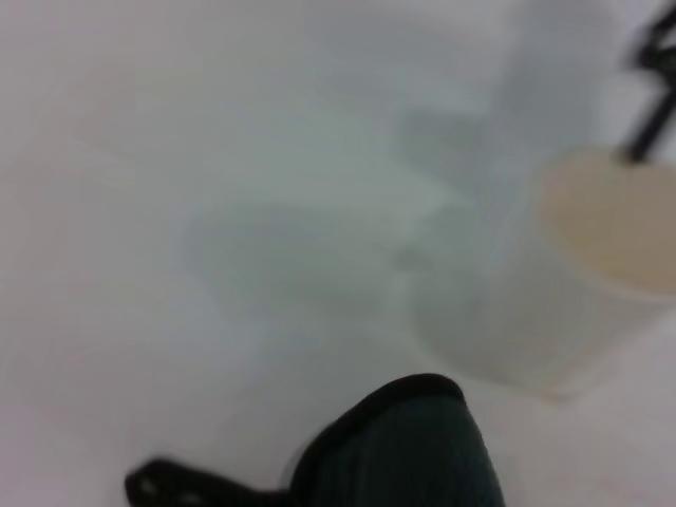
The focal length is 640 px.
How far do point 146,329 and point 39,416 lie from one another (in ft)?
0.163

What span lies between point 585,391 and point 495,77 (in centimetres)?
21.8

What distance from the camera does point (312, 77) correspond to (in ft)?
1.249

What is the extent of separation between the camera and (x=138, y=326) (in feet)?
0.853

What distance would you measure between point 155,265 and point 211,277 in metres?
0.025

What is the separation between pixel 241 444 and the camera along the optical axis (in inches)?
9.31

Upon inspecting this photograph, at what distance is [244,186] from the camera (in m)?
0.318

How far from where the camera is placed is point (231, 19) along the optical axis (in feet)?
1.328

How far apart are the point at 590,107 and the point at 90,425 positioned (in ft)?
1.114

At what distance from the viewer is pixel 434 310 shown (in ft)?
0.946

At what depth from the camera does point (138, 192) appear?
0.305 metres

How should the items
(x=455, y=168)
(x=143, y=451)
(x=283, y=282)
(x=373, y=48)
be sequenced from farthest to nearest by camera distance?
(x=373, y=48) → (x=455, y=168) → (x=283, y=282) → (x=143, y=451)

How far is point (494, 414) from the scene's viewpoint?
0.261 metres

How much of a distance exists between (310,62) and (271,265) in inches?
6.19

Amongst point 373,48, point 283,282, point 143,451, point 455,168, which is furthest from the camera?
point 373,48

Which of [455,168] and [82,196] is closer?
[82,196]

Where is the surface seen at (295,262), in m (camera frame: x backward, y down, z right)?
(-0.293, 0.003, -0.016)

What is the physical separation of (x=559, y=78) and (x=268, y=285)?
256 millimetres

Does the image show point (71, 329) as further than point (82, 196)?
No

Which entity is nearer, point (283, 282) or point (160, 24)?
point (283, 282)

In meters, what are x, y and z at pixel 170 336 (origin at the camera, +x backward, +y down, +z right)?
(-0.260, 0.032, -0.064)

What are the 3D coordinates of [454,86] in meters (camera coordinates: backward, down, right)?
(-0.398, -0.105, 0.076)

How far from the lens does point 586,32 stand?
1.514 feet
